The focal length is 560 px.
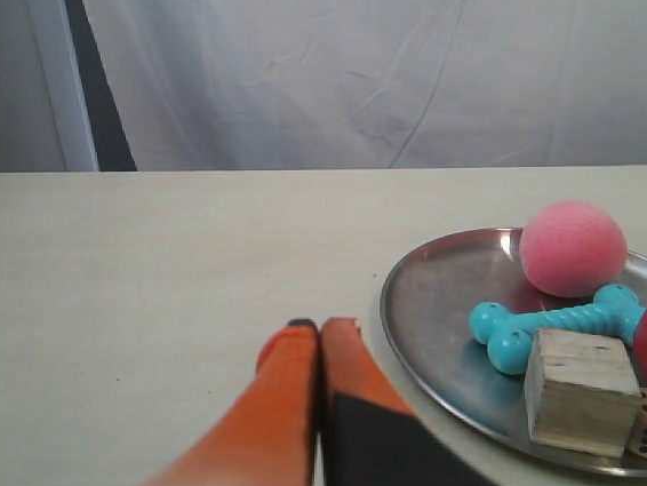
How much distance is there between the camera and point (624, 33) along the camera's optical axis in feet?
2.55

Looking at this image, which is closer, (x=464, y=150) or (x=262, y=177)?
(x=262, y=177)

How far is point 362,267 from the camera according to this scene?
20.60 inches

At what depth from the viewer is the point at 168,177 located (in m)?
0.70

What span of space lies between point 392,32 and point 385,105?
10.5 cm

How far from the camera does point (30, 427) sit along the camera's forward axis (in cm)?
36.4

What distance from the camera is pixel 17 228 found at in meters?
0.59

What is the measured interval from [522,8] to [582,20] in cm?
8.4

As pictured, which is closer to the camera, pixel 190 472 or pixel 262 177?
pixel 190 472

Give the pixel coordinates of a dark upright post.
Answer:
(90, 63)

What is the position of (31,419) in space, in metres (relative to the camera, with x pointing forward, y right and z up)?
(0.371, -0.188, -0.113)

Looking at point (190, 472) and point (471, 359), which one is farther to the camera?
point (471, 359)

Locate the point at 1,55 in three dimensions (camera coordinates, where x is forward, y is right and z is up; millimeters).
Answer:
(988, -574, 334)

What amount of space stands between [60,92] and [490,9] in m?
0.77

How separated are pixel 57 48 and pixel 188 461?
109.6 centimetres

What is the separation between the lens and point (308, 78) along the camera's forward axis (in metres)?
0.81

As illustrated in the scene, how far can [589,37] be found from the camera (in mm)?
779

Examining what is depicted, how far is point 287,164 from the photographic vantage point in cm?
87.8
